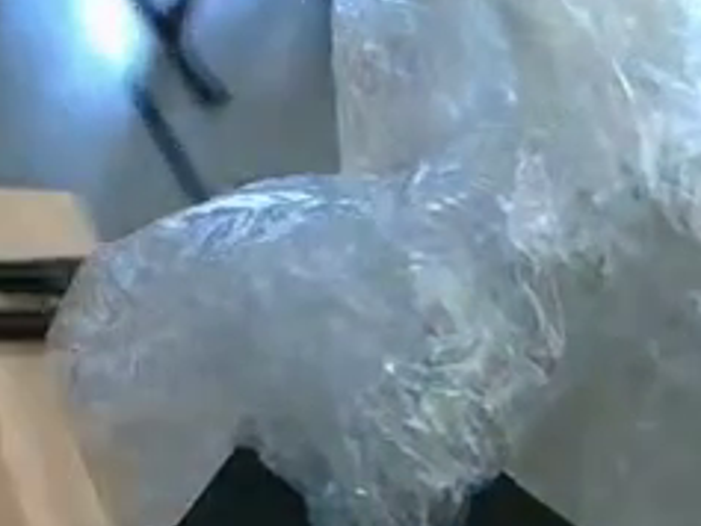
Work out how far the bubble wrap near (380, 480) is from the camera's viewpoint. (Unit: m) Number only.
0.083
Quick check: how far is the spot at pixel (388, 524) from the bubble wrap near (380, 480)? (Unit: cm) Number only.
0.4
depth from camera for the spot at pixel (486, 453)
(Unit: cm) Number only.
8.8
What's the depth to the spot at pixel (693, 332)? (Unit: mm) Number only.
112
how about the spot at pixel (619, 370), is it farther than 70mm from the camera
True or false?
True.
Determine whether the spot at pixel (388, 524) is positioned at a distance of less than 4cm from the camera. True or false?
False.
